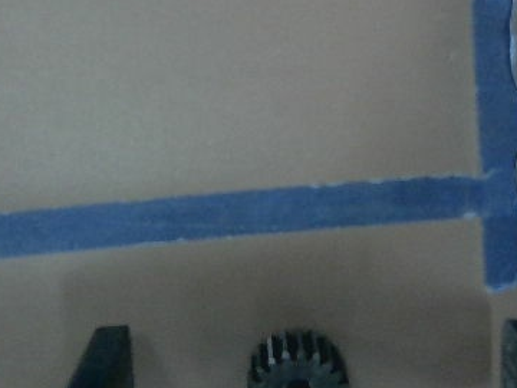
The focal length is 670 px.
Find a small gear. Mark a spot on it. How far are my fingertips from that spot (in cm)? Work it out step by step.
Where the fingertips would meet: at (312, 343), depth ≈ 16.0 cm
Small gear: at (296, 378), depth ≈ 14.1 cm
Forward = object depth - fingertip depth = 14.1 - 16.0 = -1.9 cm
Right of the fingertips ≈ -0.5 cm
Down from the fingertips ≈ 0.1 cm
Distance = √(forward² + right² + down²) = √((-1.9)² + (-0.5)² + 0.1²) = 2.0 cm
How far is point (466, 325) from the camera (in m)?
0.149
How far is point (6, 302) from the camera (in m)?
0.146
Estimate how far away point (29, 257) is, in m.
0.145
